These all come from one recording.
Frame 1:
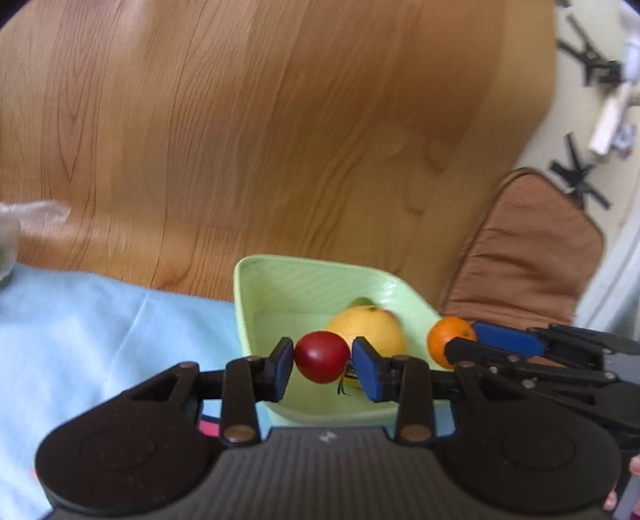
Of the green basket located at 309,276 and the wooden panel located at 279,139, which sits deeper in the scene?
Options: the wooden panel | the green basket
the green basket
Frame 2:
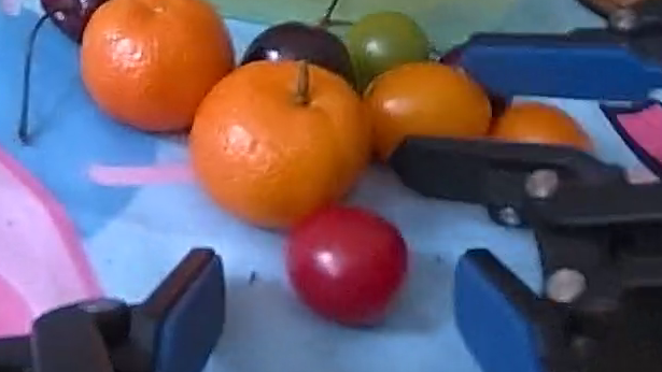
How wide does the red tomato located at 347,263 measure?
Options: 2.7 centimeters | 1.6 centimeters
2.7 centimeters
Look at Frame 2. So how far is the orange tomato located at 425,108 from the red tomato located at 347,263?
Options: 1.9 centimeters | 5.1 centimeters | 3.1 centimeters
5.1 centimeters
